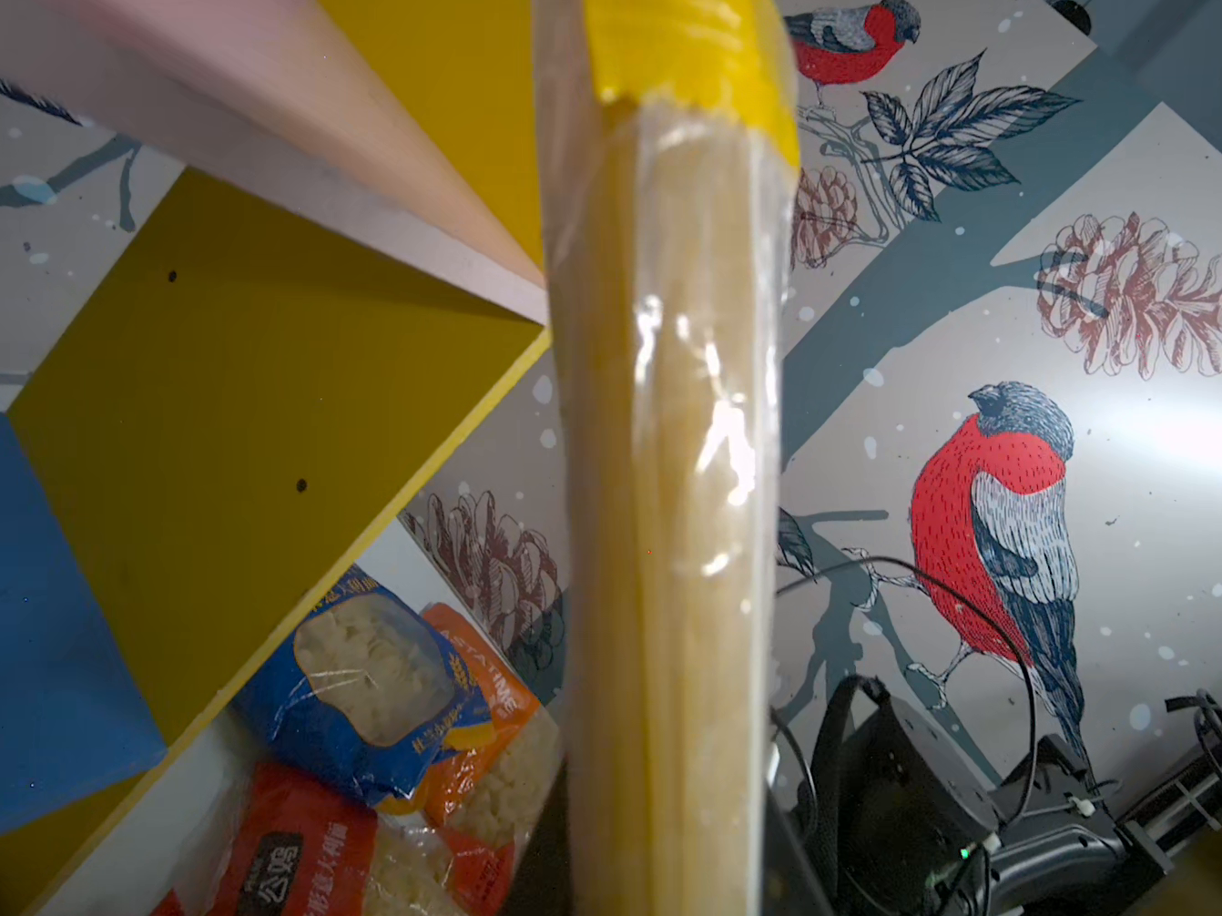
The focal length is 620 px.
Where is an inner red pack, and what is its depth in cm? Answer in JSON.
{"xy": [286, 915], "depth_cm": 35.5}
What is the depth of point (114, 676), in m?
0.283
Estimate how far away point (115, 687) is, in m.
0.281
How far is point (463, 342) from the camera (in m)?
0.251
